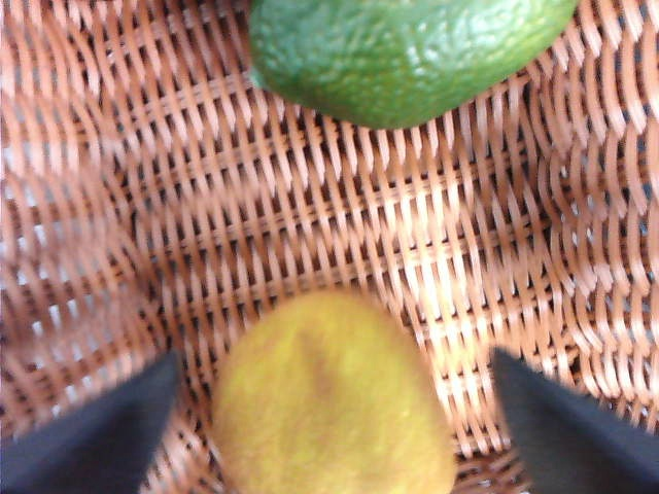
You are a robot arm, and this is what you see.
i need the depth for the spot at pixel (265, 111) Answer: That's 14.9 cm.
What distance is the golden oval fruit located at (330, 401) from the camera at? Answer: Around 10.7 cm.
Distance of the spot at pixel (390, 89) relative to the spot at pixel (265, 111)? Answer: 5.6 cm
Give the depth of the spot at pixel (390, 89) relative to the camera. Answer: 10.6 cm.
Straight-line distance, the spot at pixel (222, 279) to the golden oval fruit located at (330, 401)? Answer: They're about 6.5 cm apart.
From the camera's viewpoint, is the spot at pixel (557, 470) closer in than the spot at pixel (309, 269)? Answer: Yes.
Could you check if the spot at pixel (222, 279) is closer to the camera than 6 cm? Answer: No.
